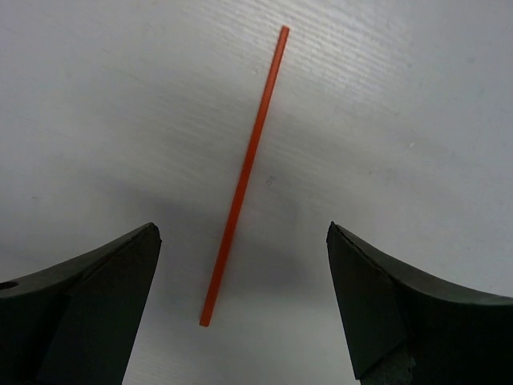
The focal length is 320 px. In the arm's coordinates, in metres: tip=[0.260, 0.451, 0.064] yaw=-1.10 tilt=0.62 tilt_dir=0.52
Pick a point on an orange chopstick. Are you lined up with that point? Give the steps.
Orange chopstick: at (237, 200)
Spot straight below the gripper: (248, 207)
Gap right in the picture ~ -0.007 m
Gap up in the picture ~ 0.005 m
Picture right, in the arm's axes = (cos(yaw), sin(yaw)) = (cos(-1.10), sin(-1.10)) = (0.454, -0.891)
Picture up, in the arm's axes = (-sin(yaw), cos(yaw)) = (0.891, 0.454)
Move = gap right * picture right + gap up * picture up = -0.007 * (0.454, -0.891) + 0.005 * (0.891, 0.454) = (0.001, 0.009) m
Goal = tip + move = (0.260, 0.451) + (0.001, 0.009) = (0.261, 0.460) m
Length of the move = sqrt(0.001**2 + 0.009**2) = 0.009 m
Lined up (within 0.02 m)? 0.009 < 0.02, so yes
